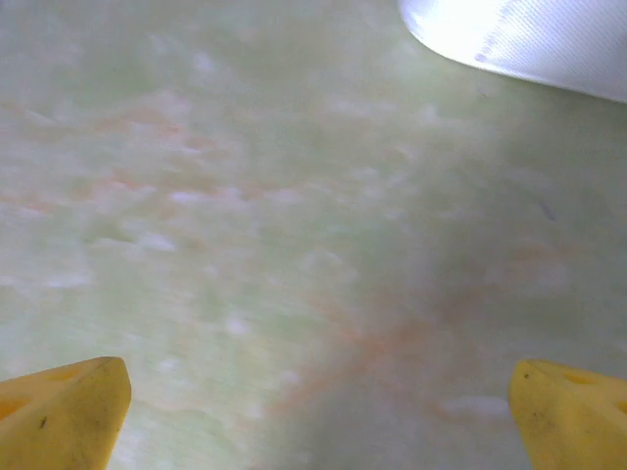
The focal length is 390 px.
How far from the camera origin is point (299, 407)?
16.4 cm

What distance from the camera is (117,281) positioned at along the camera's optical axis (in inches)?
7.18

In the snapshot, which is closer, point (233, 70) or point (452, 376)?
point (452, 376)

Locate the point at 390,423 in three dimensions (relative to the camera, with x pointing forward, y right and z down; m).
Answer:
(0.160, 0.032, 0.079)

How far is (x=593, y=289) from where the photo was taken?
0.527ft

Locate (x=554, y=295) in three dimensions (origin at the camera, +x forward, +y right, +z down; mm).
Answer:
(162, 102, 26)

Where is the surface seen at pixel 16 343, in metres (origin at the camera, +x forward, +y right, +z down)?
(0.182, -0.142, 0.052)

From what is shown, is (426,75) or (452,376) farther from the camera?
(426,75)

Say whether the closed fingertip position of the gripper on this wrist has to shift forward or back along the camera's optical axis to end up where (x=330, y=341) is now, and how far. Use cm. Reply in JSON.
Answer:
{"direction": "forward", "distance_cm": 7.3}

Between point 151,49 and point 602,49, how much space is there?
0.676 feet

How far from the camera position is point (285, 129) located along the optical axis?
18.7 cm

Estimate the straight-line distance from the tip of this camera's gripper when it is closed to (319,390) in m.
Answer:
0.079

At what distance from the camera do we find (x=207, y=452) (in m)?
0.165

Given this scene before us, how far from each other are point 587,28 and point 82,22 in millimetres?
242

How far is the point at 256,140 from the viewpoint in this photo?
18.7 cm

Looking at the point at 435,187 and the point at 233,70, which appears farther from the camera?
the point at 233,70

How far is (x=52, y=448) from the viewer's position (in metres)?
0.070

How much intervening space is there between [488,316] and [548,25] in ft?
0.382

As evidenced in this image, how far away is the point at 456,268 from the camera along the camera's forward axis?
0.168 meters

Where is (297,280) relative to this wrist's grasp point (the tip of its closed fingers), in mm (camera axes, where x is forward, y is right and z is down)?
(79, -8, -9)

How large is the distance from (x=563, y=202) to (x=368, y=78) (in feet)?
0.346

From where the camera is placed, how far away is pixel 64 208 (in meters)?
0.192

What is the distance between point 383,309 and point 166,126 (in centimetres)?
13.9

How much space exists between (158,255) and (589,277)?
192 mm

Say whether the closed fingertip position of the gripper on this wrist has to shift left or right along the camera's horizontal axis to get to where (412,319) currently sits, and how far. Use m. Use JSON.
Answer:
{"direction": "right", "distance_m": 0.042}
